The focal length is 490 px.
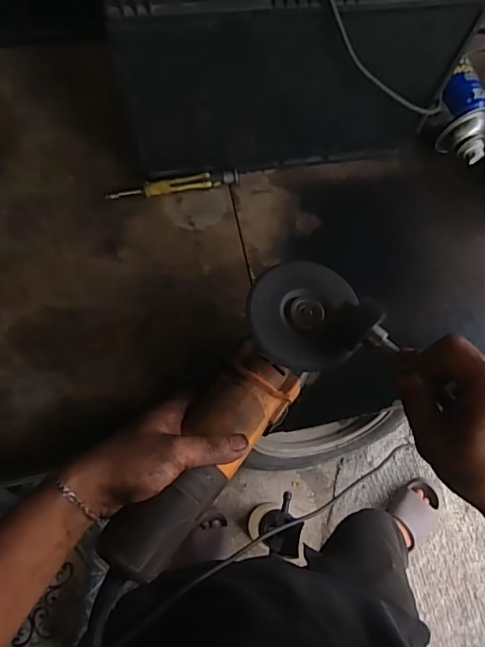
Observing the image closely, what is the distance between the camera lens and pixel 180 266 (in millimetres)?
505

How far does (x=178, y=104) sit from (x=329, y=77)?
0.439 feet

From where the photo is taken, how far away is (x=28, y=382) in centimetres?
45.5

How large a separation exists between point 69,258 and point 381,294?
31.9 cm

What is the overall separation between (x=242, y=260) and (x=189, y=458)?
0.236m

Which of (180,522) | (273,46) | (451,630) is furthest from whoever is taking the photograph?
(451,630)

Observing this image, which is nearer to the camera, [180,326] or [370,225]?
[180,326]

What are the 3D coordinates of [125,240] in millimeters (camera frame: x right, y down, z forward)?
(-118, -80, 513)

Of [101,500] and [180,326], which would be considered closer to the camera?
[101,500]

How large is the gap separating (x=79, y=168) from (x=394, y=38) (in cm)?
32.1

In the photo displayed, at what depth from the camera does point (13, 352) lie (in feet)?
1.525

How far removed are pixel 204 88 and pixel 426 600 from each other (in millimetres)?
1322

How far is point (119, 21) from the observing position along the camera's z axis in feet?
1.210

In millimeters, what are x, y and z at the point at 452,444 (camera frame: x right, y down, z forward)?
(139, 81, 308)

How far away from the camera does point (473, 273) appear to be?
0.527 metres

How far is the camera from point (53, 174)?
1.746 feet

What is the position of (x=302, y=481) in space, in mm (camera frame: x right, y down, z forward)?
(177, 470, 1377)

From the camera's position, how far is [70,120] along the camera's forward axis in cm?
55.1

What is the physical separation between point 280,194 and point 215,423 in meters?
0.277

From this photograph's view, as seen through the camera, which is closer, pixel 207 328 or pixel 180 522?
pixel 180 522

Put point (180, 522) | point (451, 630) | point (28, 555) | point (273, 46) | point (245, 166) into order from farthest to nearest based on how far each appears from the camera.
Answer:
1. point (451, 630)
2. point (245, 166)
3. point (273, 46)
4. point (180, 522)
5. point (28, 555)

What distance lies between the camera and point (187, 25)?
15.24 inches

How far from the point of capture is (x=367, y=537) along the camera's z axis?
710 millimetres
